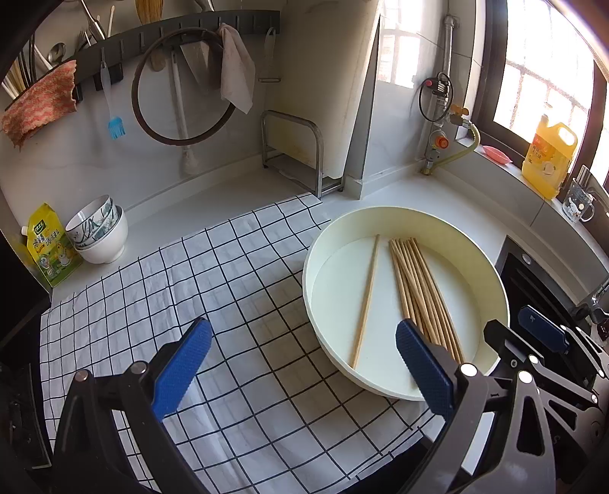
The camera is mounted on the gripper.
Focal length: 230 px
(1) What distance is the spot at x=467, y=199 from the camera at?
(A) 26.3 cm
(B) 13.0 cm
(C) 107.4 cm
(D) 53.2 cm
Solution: D
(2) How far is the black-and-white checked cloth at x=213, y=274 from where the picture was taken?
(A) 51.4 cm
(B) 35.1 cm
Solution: B
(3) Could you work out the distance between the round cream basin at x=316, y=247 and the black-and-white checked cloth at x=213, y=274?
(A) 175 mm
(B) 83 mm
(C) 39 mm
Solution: A
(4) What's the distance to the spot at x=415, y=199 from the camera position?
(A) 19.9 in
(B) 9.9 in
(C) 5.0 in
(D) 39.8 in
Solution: A
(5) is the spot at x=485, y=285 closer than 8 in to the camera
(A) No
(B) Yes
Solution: A
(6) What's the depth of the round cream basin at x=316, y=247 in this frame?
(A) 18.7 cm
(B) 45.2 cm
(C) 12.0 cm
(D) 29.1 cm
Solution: D
